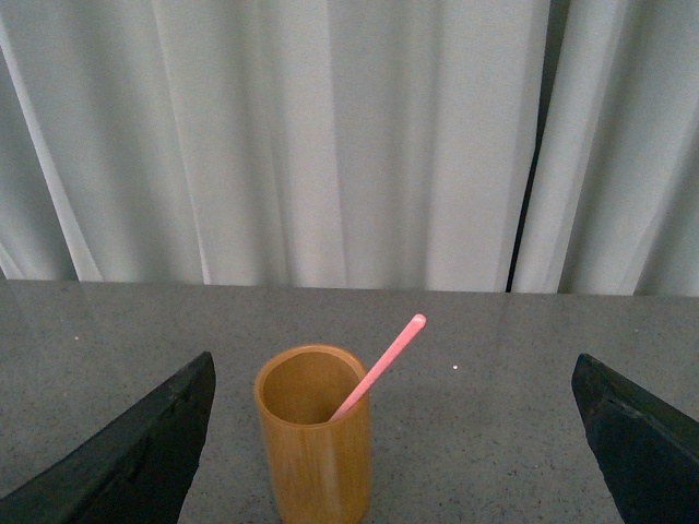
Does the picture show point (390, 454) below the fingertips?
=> Yes.
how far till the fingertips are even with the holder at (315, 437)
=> 11.0 cm.
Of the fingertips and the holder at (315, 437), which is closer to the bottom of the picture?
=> The holder at (315, 437).
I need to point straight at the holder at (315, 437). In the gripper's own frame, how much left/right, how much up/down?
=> Left 3.1 cm / down 16.3 cm.
